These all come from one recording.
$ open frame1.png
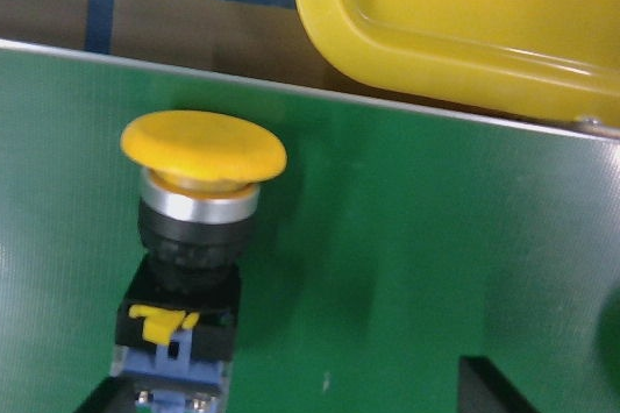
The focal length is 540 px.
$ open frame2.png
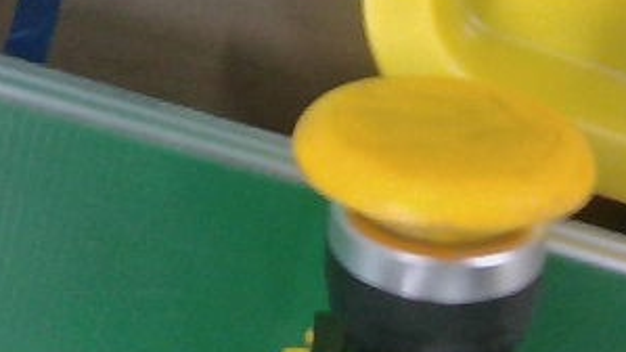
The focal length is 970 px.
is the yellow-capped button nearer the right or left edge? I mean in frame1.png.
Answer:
Left
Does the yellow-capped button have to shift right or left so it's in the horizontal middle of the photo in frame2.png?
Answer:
Left
